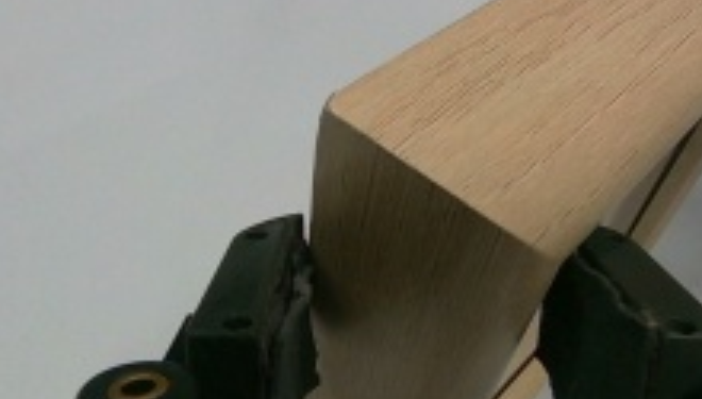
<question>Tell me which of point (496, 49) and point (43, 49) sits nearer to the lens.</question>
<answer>point (496, 49)</answer>
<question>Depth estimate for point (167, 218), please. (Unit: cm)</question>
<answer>22.3 cm</answer>
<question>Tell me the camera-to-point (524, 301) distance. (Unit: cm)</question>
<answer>8.0 cm</answer>
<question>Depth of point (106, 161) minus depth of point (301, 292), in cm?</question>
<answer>14.8 cm</answer>
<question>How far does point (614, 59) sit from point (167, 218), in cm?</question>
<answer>16.2 cm</answer>
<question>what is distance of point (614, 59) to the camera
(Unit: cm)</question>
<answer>9.3 cm</answer>
